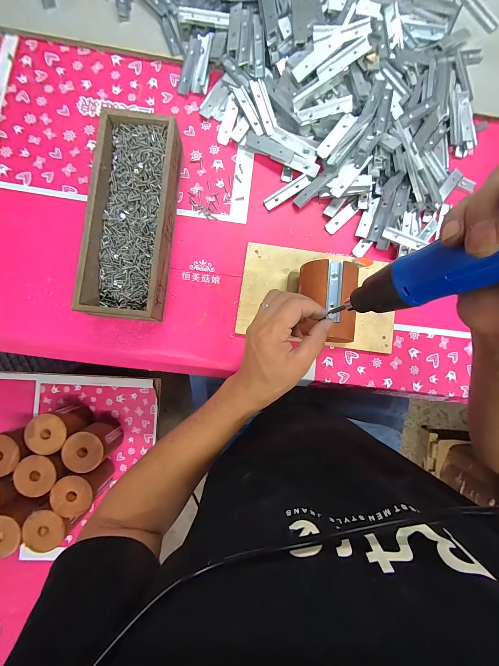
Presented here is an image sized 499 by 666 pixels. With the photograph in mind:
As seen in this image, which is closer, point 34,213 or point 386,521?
point 386,521

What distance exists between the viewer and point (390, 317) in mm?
404

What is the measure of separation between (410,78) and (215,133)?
33.0 centimetres

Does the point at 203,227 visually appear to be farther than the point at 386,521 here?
Yes

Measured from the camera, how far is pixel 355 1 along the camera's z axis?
38.4cm

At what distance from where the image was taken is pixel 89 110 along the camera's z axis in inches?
16.37

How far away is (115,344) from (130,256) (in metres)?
0.13

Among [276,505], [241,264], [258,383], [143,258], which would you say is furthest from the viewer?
[241,264]

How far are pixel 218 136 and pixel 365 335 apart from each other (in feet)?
1.32

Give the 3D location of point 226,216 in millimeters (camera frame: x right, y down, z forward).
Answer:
(-36, -187, 416)

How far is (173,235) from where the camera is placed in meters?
0.40

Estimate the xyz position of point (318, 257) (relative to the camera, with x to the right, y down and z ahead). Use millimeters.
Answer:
(110, -120, 412)

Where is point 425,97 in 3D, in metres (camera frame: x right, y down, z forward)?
(0.285, -0.380, 0.418)

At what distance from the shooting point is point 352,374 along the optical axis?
1.328 ft

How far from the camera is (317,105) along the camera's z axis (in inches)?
15.55

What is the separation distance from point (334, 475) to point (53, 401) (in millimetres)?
669

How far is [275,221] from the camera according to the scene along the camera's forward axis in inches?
16.60

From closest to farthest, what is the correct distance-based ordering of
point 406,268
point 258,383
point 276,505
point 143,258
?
1. point 406,268
2. point 276,505
3. point 258,383
4. point 143,258

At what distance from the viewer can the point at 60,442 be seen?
522 millimetres

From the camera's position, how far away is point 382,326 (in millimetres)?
405

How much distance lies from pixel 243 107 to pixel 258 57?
7.0 cm

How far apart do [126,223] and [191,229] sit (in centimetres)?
9.4

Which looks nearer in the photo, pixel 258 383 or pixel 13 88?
pixel 258 383
